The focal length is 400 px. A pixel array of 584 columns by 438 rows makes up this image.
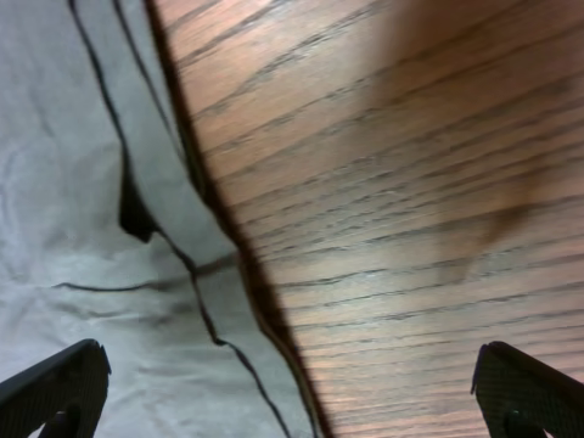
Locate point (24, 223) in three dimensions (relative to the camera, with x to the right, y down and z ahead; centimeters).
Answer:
(-9.0, 0.1, 13.1)

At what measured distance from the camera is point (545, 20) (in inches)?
3.01

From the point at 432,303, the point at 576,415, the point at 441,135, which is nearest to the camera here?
the point at 576,415

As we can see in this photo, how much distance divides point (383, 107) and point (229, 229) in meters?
0.056

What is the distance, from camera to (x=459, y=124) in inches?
3.53

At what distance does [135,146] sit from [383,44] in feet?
0.229

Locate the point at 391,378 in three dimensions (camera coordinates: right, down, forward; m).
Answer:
(0.034, 0.055, 0.136)

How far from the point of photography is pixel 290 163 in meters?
0.103

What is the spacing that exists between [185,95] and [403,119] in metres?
0.054

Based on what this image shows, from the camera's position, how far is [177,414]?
0.571 ft

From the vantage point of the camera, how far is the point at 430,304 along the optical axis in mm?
117

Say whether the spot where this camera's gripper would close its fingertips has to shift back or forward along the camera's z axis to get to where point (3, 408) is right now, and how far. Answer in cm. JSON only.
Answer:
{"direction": "back", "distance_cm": 3.3}

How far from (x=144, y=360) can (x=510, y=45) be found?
158 millimetres

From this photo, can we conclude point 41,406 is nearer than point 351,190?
Yes

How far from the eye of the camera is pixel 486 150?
3.60 inches

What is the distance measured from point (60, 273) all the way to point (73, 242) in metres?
0.018

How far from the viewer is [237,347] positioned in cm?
14.1

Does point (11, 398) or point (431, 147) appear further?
point (431, 147)

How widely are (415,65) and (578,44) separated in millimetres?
31

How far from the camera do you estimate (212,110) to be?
0.100m

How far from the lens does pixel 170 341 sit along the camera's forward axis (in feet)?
0.477

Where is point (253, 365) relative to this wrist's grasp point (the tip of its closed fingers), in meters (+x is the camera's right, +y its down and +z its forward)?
(-0.014, 0.020, 0.051)

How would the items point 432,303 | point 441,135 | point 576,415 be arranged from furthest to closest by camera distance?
point 432,303 → point 441,135 → point 576,415

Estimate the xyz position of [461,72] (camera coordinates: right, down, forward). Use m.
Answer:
(0.036, -0.031, 0.084)

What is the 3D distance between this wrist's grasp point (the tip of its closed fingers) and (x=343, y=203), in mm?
42

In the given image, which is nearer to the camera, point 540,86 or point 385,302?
point 540,86

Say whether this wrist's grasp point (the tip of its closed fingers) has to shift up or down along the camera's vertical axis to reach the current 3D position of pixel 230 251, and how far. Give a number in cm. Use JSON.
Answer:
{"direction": "up", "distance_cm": 2.5}
